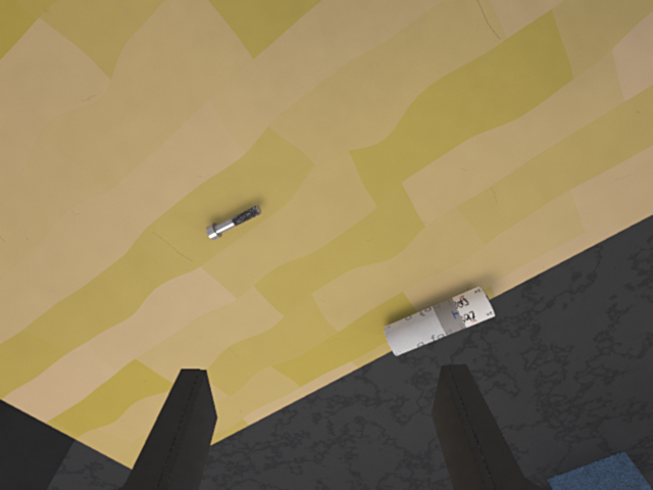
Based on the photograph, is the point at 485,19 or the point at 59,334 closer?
the point at 485,19

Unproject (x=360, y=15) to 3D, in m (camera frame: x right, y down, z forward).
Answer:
(0.016, -0.105, 0.172)

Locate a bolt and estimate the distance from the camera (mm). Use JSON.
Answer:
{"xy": [232, 223], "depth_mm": 214}

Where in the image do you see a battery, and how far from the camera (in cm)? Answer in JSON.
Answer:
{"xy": [439, 321], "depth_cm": 24.4}

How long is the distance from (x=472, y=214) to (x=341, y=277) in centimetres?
9.0

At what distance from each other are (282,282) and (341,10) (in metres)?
0.155

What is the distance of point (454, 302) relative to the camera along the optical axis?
0.803 ft

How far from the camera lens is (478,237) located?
23.4 cm

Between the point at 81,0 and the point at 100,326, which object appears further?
the point at 100,326

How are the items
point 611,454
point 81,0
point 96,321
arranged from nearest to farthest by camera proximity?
point 81,0 → point 96,321 → point 611,454

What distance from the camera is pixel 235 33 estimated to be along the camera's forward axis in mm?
174

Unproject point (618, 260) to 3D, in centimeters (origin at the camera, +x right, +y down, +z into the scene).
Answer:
(90.9, 4.9, 116.4)

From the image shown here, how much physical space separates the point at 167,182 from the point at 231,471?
6.003ft

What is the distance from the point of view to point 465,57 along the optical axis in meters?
0.182

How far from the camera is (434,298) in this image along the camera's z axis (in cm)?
25.7

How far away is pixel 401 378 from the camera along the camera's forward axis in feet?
4.598

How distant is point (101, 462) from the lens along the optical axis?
160.7 cm

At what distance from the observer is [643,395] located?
1.503 m

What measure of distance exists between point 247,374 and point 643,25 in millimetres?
314
